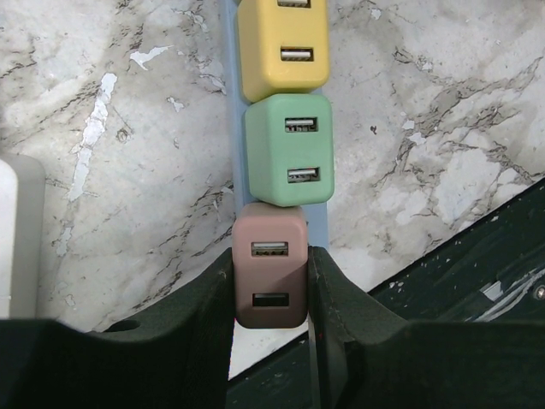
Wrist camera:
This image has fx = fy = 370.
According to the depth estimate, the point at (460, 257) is 0.252 metres from the camera.
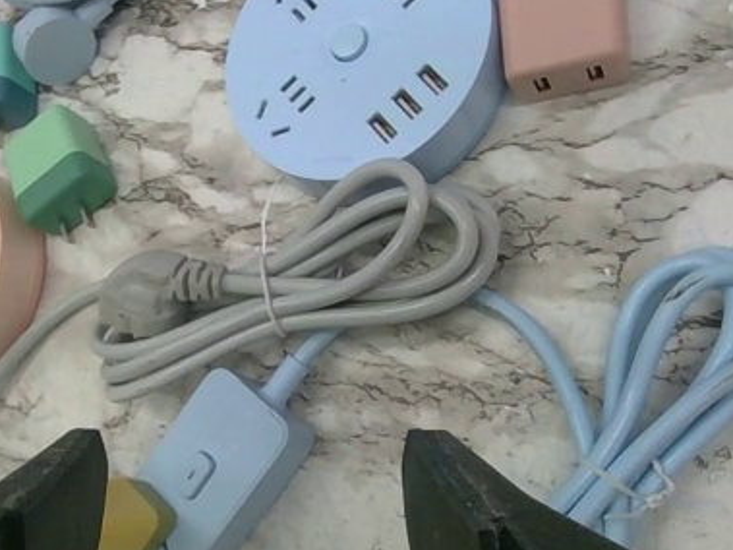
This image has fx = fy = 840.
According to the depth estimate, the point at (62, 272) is 0.389 metres from the camera.
